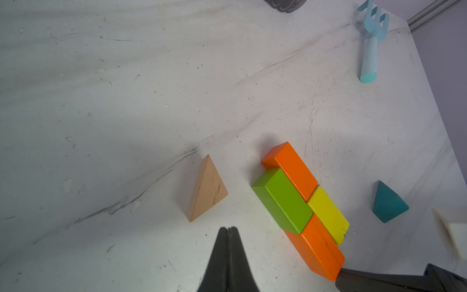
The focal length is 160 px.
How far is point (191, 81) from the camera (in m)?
0.20
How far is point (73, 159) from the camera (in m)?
0.14
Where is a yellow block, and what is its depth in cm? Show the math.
Location: (336, 224)
Opposite edges: (312, 193), (344, 236)
Apparent size = √((344 - 312)² + (236 - 193)²) = 54 px
True size ≈ 6.0 cm
Depth = focal length · true size / apparent size = 160 · 6.0 / 54 = 17.8 cm
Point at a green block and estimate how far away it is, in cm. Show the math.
Location: (274, 190)
Opposite edges: (269, 212), (297, 191)
Apparent size = √((297 - 269)² + (212 - 191)²) = 35 px
True size ≈ 3.8 cm
Depth = focal length · true size / apparent size = 160 · 3.8 / 35 = 17.4 cm
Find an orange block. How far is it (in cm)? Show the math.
Location: (317, 247)
Opposite edges: (304, 229), (336, 277)
Apparent size = √((336 - 304)² + (277 - 229)²) = 58 px
True size ≈ 5.9 cm
Depth = focal length · true size / apparent size = 160 · 5.9 / 58 = 16.3 cm
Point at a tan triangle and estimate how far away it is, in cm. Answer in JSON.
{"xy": [210, 192], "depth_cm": 14.8}
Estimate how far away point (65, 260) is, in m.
0.13
